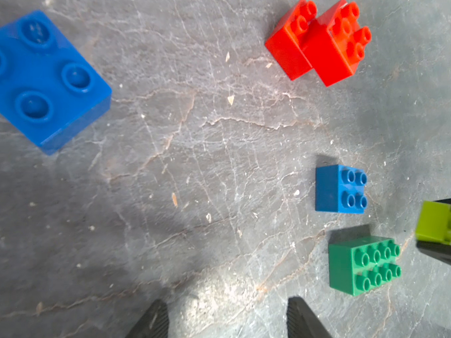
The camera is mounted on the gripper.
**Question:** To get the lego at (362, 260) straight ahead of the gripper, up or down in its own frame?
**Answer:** down

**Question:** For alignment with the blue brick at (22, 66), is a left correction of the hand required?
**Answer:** yes

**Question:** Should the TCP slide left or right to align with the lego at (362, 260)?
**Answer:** right

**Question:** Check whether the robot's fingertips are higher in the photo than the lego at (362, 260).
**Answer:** no

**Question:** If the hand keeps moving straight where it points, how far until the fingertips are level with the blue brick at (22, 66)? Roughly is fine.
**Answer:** 2 cm

